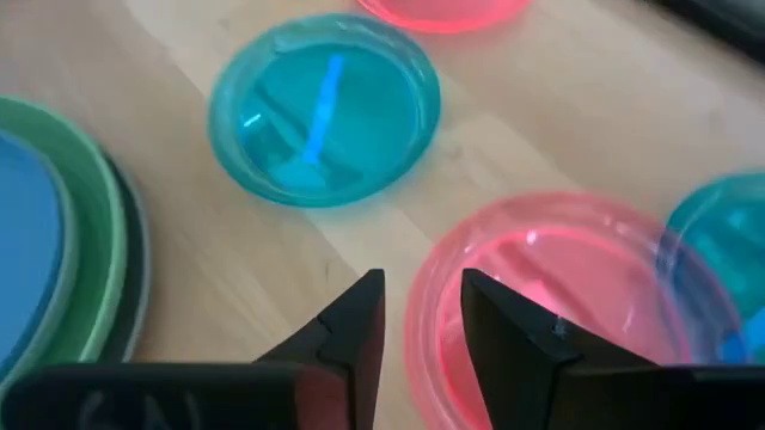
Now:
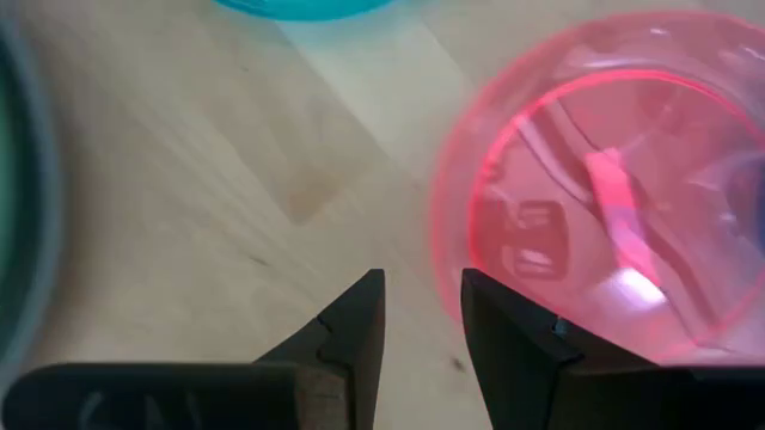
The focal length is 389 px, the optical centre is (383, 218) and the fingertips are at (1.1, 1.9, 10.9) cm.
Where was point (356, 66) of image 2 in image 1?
[353, 236]
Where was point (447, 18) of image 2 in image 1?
[414, 203]
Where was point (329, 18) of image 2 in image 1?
[334, 204]
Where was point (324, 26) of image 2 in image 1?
[332, 212]
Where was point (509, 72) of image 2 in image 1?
[454, 231]
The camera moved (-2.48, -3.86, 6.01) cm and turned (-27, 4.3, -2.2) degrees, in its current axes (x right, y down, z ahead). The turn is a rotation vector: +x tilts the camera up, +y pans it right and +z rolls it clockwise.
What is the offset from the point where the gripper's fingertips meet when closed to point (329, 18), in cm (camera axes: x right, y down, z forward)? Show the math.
Same point in image 1: (334, 204)
Lens distortion: small
Corrected for the turn = (334, 204) rotated by (27, -4.3, 2.2) degrees = (299, -3)
Disparity in x = 299 - 329 = -30 px
Pixels from centre = 299 - 383 = -84 px
Depth = (focal length * move right - pixels from centre * move ahead) / disparity = (389 * (-2.48) - (-84) * 6.01) / (-30) = (-964.72 - (-504.84)) / (-30) = -459.88 / (-30) = 15.3 cm
Right of the camera = (x - centre x) * depth / focal length = (329 - 383) * 15.3 / 389 = -2.1 cm
Down from the camera = (y - centre y) * depth / focal length = (18 - 218) * 15.3 / 389 = -7.9 cm
Offset = (right, down, depth) - fingertips = (-2.1, -7.9, 15.3) - (1.1, 1.9, 10.9) = (-3.2, -9.8, 4.4) cm
Between the fingers? no
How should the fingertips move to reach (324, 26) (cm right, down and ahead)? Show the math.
Same point in image 1: (332, 212)
Lens distortion: small
Corrected for the turn = (332, 212) rotated by (27, -4.3, 2.2) degrees = (297, 8)
Disparity in x = 297 - 324 = -27 px
Pixels from centre = 297 - 383 = -86 px
Depth = (focal length * move right - pixels from centre * move ahead) / disparity = (389 * (-2.48) - (-86) * 6.01) / (-27) = (-964.72 - (-516.86)) / (-27) = -447.86 / (-27) = 16.6 cm
Right of the camera = (x - centre x) * depth / focal length = (324 - 383) * 16.6 / 389 = -2.5 cm
Down from the camera = (y - centre y) * depth / focal length = (26 - 218) * 16.6 / 389 = -8.2 cm
Offset = (right, down, depth) - fingertips = (-2.5, -8.2, 16.6) - (1.1, 1.9, 10.9) = (-3.6, -10.1, 5.7) cm
Between the fingers? no
